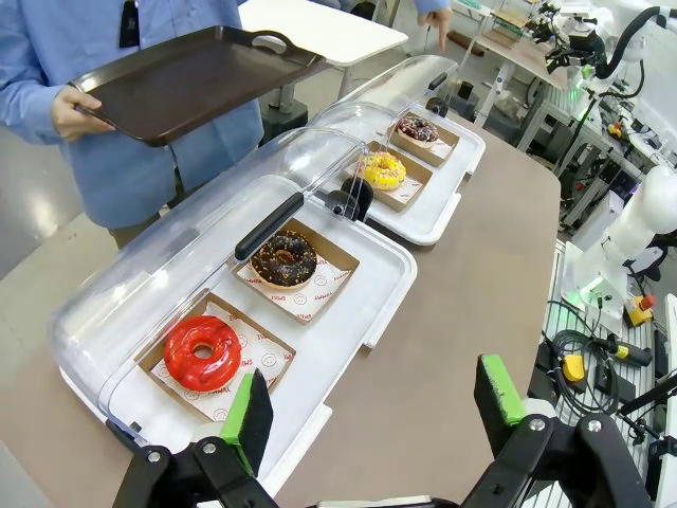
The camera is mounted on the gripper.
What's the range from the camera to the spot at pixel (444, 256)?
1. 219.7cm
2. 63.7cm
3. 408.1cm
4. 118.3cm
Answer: 2
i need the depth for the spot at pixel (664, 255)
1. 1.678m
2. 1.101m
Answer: 1
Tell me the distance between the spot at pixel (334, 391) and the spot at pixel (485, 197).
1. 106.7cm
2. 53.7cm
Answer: 2
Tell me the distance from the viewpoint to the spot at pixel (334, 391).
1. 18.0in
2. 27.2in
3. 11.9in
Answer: 1
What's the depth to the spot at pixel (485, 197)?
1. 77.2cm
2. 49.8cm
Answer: 1
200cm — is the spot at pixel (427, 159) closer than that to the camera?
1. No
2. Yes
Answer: 2
